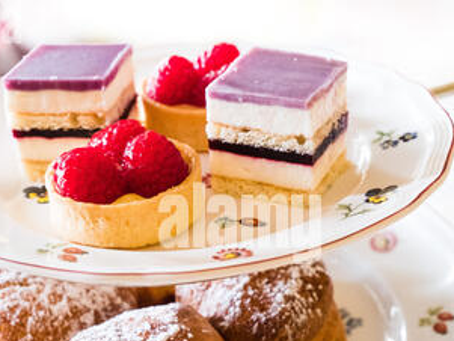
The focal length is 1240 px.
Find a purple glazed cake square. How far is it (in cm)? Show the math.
Pixel: (278, 124)
Endpoints: (225, 192), (328, 59)
Apparent span = √((328 − 225)² + (192 − 59)²) = 168 px
Physical span ≈ 5.2 cm
Distance = focal length × physical span ÷ apparent span = 1240 × 5.2 ÷ 168 = 38.4 cm
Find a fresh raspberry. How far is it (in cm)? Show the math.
Pixel: (89, 175)
Endpoints: (55, 169), (125, 183)
Apparent span = √((125 − 55)² + (183 − 169)²) = 71 px
Physical span ≈ 2.1 cm
Distance = focal length × physical span ÷ apparent span = 1240 × 2.1 ÷ 71 = 36.7 cm
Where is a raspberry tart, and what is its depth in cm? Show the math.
Pixel: (124, 189)
Endpoints: (50, 202), (199, 174)
Apparent span = √((199 − 50)² + (202 − 174)²) = 152 px
Physical span ≈ 4.5 cm
Distance = focal length × physical span ÷ apparent span = 1240 × 4.5 ÷ 152 = 36.7 cm
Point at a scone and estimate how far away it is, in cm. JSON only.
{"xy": [17, 326], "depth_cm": 40.1}
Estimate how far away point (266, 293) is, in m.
0.41
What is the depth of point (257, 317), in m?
0.40
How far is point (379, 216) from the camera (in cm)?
35.5
